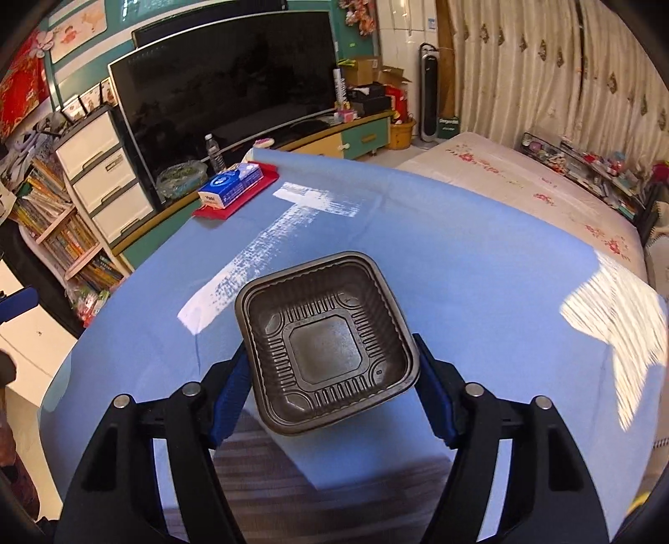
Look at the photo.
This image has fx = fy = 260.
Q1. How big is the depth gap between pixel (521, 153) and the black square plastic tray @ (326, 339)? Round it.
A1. Approx. 1.4 metres

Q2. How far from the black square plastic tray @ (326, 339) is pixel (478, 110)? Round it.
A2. Approx. 2.7 metres

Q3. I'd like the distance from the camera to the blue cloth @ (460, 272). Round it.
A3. Approx. 0.2 metres

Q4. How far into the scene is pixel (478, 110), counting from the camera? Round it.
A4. Approx. 1.8 metres

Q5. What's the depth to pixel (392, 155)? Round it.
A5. Approx. 1.8 metres

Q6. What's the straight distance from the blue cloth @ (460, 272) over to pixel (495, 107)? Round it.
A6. Approx. 2.5 metres

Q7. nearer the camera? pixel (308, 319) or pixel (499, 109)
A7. Pixel (308, 319)

